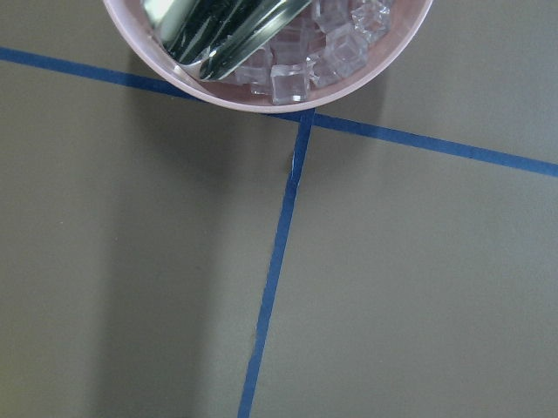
Operator: Determine the distance from the surface at (305, 173) to the surface at (266, 273). Give it in inches.
Robot: roughly 3.5 inches
Operator: What's the range from the camera to the surface at (425, 190) in inches?
Robot: Roughly 13.0 inches.
Operator: What's the spatial distance between the surface at (144, 382) and the surface at (17, 102) in inches?
Robot: It comes to 10.0 inches.
Operator: What's the z-distance of the surface at (144, 382) from the camera in inches?
Robot: Estimated at 13.5 inches.
Operator: How far into the scene is the surface at (533, 301), counting from the camera in inches?
Robot: Somewhere near 13.4 inches.
Operator: Camera distance of the surface at (305, 173) in inches?
Robot: Roughly 13.0 inches.
